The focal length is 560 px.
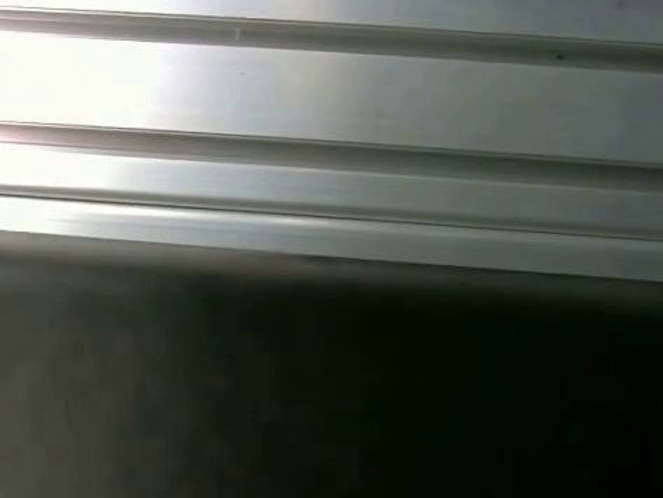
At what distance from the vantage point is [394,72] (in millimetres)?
190

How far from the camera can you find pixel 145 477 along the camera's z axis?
0.169m

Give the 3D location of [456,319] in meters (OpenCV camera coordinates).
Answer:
(0.039, 0.022, 0.174)

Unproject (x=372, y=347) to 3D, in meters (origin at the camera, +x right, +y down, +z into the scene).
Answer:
(0.012, 0.030, 0.172)

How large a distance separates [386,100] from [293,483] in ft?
0.419

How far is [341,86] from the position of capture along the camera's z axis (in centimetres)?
19.0

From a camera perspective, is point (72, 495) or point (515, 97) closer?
point (72, 495)

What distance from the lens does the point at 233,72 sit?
0.190 m

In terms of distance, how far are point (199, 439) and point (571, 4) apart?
0.187 meters

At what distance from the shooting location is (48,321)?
17.1cm

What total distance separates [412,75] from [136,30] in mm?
96

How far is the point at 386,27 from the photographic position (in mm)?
190

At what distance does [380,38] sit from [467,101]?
37mm

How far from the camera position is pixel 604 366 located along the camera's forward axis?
0.172 meters

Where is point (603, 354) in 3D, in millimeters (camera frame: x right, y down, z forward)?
(84, 32, 173)

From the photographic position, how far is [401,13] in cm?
18.9

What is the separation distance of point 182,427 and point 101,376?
30mm

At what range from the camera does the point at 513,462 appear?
170 millimetres

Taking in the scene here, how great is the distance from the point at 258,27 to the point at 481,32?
0.076 meters
